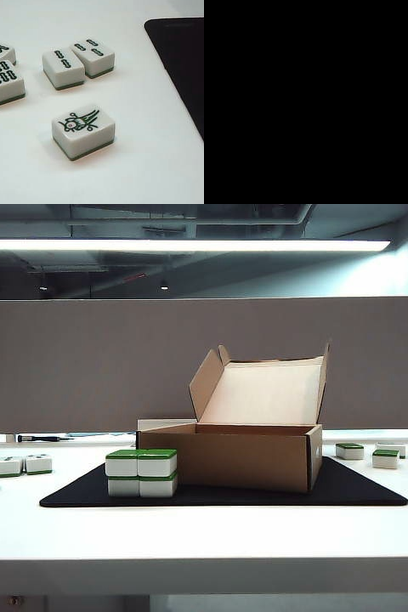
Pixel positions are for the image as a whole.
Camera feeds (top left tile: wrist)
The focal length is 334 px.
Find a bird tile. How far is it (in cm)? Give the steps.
Position in the image: (83, 131)
Endpoints: (56, 142), (111, 118)
Span in the image = √((111 − 56)² + (142 − 118)²) = 60 px
Physical span ≈ 4.8 cm
Distance from the camera = focal length × physical span / span in the image = 334 × 4.8 / 60 = 26.7 cm
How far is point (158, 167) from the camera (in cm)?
25.8
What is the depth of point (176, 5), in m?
0.493
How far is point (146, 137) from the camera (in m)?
0.283
